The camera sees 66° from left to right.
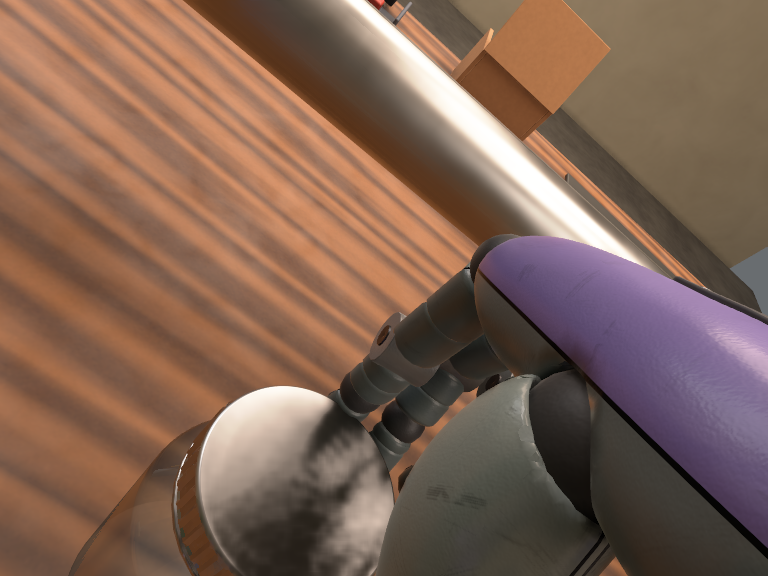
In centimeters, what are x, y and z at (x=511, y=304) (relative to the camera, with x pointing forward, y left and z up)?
(10.5, -2.3, -0.3)

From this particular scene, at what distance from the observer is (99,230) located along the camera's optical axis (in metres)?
0.339

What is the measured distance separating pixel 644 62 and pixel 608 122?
446 mm

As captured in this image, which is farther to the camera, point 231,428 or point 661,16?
point 661,16

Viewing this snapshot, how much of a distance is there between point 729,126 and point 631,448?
15.449 ft

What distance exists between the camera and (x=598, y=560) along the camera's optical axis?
79mm

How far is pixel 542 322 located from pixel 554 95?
714 mm

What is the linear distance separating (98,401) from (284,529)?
7.12 inches

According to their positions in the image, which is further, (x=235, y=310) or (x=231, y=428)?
(x=235, y=310)

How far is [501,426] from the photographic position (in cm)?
8.2

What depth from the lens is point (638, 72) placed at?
12.892ft

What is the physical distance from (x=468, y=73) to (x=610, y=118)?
3837mm

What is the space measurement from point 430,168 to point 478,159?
25 mm

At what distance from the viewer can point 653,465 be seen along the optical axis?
6.4cm

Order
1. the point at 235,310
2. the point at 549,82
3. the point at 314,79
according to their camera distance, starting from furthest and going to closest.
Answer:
the point at 549,82 > the point at 235,310 > the point at 314,79

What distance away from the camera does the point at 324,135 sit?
54.3cm

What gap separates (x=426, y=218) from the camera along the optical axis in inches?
22.59

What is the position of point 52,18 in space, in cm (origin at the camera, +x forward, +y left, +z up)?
(41.0, 23.1, 18.8)

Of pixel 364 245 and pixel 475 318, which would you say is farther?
pixel 364 245

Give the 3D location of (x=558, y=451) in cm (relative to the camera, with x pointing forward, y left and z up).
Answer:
(7.8, -2.3, -2.2)

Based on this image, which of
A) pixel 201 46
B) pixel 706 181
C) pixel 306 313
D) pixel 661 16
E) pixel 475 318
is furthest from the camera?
pixel 706 181

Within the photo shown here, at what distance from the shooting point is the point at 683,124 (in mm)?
4066

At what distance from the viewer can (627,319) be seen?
0.081 metres
